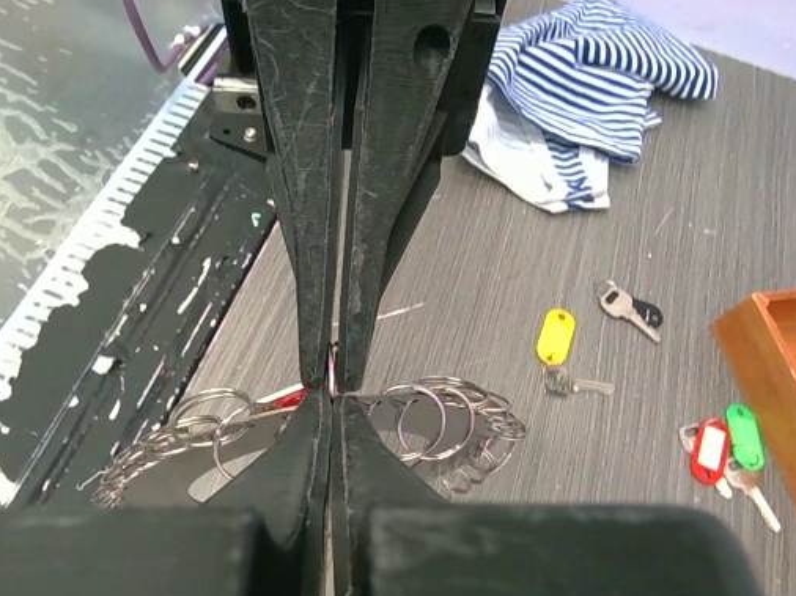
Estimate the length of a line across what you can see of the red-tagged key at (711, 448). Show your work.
Real size ≈ 4.8 cm
Endpoints: (706, 485), (715, 419)
Size in the image = √((715 − 706)² + (485 − 419)²) = 67 px
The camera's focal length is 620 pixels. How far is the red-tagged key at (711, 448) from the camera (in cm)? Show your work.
Depth = focal length × real size ÷ size in the image = 620 × 4.8 ÷ 67 = 44.4 cm
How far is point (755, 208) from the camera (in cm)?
53.9
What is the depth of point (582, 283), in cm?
48.2
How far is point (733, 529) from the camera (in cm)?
40.7
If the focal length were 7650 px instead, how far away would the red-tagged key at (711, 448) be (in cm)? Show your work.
Depth = focal length × real size ÷ size in the image = 7650 × 4.8 ÷ 67 = 548.1 cm
